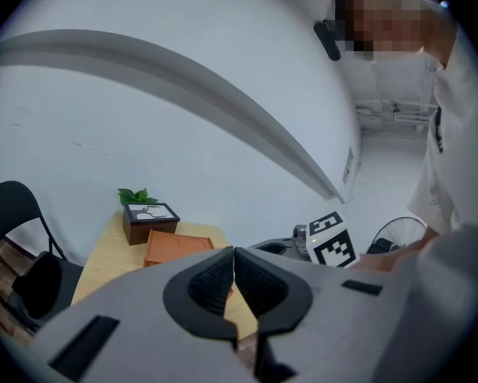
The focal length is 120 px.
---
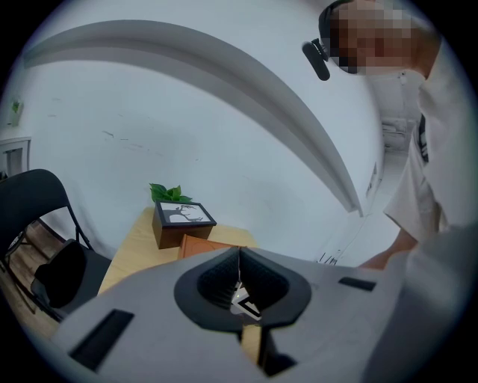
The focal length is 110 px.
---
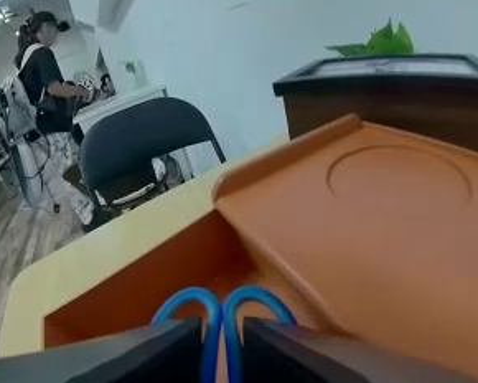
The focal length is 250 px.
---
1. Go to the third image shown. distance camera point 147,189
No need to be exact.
1166 mm
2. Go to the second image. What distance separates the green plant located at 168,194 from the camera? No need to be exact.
456 mm
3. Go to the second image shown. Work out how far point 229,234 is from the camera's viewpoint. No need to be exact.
598 mm
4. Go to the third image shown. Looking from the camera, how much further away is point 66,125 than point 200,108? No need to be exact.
248 mm
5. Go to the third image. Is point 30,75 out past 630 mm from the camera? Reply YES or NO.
YES
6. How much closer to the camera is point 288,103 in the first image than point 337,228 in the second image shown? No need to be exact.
750 mm
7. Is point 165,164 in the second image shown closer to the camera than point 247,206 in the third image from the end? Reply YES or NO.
YES
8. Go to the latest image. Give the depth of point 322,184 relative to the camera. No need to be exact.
145 mm
